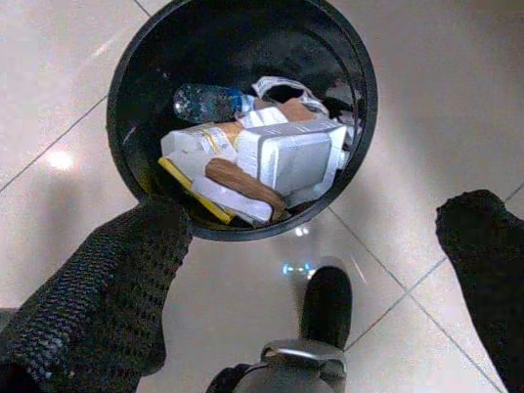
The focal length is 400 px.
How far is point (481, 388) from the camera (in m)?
0.541
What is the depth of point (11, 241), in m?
0.662
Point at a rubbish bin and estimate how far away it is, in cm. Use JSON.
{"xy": [231, 32], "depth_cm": 49.2}
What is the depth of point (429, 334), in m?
0.562
